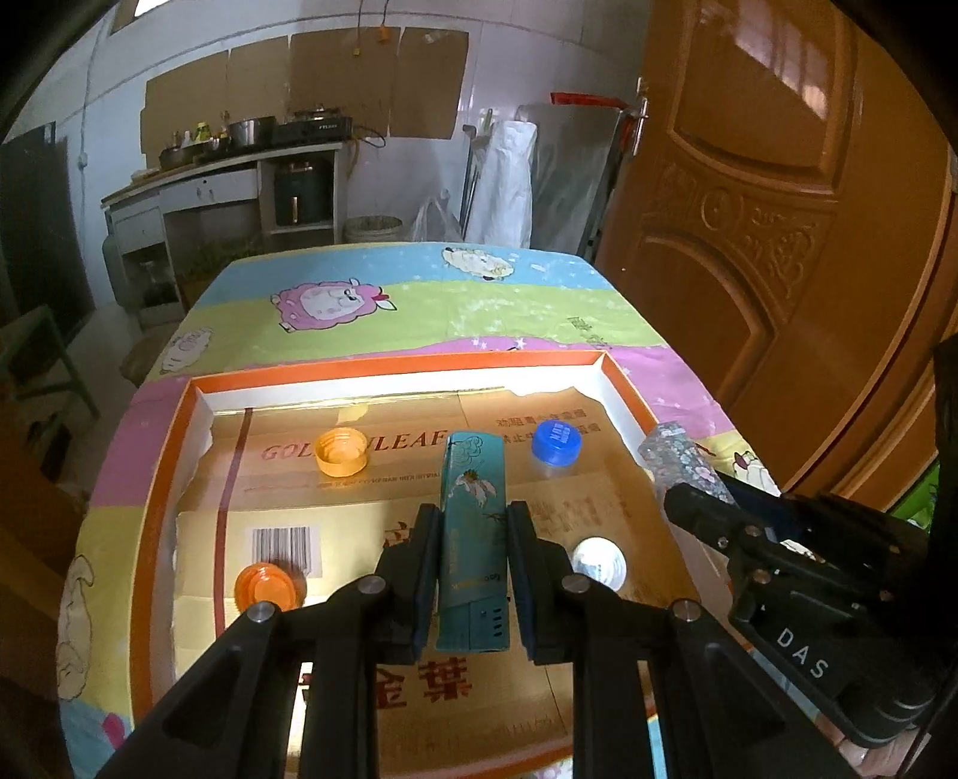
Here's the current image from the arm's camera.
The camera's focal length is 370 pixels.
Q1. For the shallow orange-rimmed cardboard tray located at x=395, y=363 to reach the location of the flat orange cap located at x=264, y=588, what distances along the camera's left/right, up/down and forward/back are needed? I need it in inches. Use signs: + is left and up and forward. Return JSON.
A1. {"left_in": 1.6, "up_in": -4.2, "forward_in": -3.9}

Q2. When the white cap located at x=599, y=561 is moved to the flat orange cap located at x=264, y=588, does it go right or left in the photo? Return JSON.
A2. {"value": "left"}

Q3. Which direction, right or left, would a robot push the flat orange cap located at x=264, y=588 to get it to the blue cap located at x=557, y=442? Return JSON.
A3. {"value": "right"}

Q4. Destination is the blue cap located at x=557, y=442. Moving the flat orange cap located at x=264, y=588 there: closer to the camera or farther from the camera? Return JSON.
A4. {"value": "farther"}

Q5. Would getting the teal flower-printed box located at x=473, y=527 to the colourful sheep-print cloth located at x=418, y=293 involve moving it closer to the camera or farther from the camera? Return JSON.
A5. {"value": "farther"}

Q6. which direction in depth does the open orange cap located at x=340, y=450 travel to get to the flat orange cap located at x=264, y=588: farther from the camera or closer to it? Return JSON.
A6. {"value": "closer"}

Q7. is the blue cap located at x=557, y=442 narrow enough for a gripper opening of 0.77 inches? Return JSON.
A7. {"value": false}

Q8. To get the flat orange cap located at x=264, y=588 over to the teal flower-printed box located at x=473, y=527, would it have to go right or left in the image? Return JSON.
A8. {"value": "right"}

